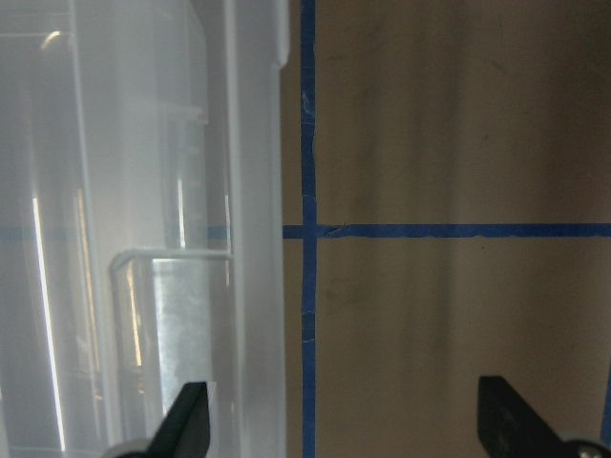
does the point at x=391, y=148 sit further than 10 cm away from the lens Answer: yes
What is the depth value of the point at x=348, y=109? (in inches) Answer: That's 12.0 in.
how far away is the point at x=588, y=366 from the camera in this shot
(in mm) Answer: Somewhere near 339 mm.
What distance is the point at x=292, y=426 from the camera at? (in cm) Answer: Somewhere near 34.7 cm.
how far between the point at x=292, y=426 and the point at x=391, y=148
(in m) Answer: 0.226 m or so.
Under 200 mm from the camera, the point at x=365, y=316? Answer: no
